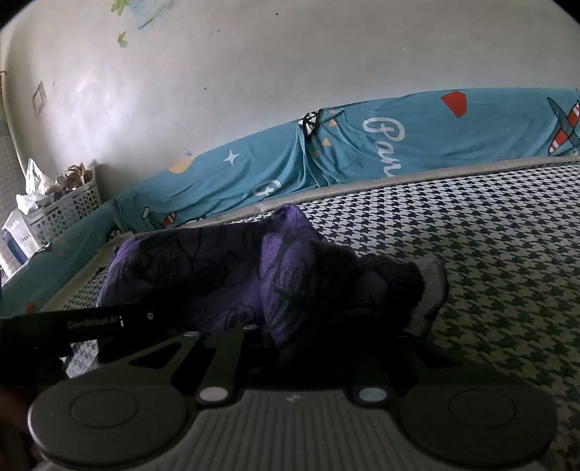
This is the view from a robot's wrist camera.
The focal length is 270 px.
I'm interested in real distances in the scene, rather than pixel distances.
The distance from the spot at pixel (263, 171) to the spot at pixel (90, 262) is 23 inches.
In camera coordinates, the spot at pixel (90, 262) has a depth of 26 inches.
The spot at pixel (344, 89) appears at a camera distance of 21 inches.
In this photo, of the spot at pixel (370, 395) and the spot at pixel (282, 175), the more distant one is the spot at pixel (282, 175).
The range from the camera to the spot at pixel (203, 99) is 25 inches.
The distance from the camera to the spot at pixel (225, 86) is 24 inches.
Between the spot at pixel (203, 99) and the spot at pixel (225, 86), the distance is 3 inches.
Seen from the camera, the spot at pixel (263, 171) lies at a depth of 23 inches.
